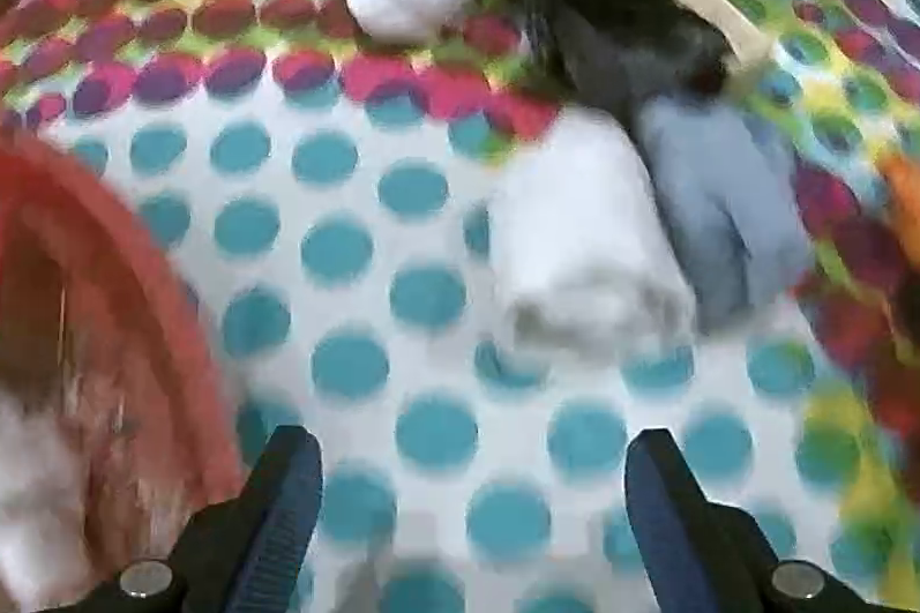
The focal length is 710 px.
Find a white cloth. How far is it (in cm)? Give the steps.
Location: (588, 279)
Endpoints: (490, 245), (661, 225)
Apparent size = sqrt((661 - 490)^2 + (245 - 225)^2) = 172 px
True size ≈ 4.7 cm
Depth = focal length * true size / apparent size = 710 * 4.7 / 172 = 19.4 cm
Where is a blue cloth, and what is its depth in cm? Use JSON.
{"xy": [716, 159], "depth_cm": 19.2}
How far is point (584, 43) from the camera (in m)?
0.238
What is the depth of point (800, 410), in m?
0.208
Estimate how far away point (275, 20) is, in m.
0.284
